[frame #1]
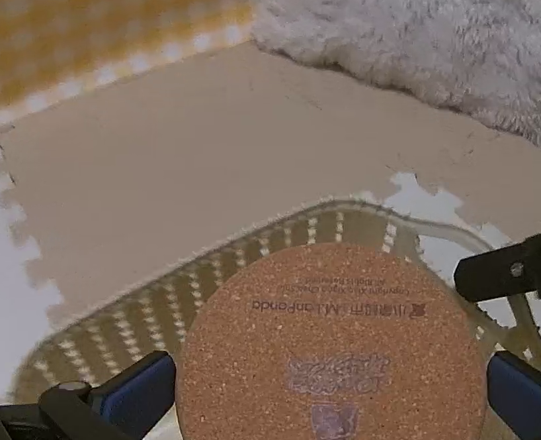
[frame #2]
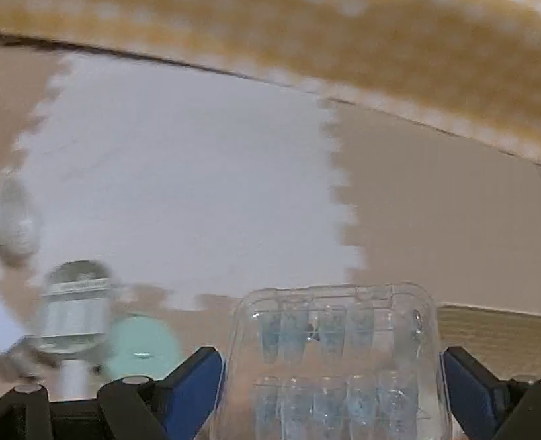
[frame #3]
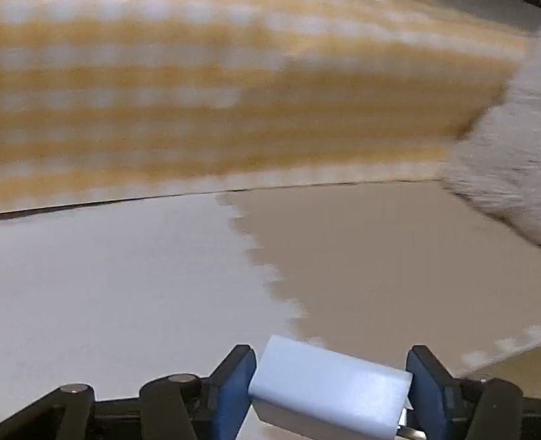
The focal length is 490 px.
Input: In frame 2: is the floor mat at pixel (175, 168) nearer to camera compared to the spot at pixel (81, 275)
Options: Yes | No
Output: No
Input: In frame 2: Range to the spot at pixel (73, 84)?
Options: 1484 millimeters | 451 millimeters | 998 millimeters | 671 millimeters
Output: 451 millimeters
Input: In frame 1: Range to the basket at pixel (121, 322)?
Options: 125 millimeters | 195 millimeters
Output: 195 millimeters
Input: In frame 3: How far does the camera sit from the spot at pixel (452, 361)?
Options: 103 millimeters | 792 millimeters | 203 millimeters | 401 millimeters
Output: 401 millimeters
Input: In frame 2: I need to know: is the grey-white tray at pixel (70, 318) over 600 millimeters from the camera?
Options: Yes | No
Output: No
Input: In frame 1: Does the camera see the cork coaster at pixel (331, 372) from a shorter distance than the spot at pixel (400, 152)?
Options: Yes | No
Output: Yes
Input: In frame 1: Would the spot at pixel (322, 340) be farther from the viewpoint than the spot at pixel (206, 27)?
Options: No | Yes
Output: No
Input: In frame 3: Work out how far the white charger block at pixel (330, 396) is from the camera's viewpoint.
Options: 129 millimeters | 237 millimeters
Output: 129 millimeters
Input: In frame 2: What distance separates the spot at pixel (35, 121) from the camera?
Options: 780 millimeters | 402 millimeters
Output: 402 millimeters
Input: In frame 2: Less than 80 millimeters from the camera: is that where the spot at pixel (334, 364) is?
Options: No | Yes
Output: No
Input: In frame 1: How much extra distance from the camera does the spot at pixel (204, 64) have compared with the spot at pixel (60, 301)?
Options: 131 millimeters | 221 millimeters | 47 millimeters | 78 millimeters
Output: 221 millimeters
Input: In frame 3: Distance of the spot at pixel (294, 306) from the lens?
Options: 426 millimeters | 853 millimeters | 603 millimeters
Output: 426 millimeters
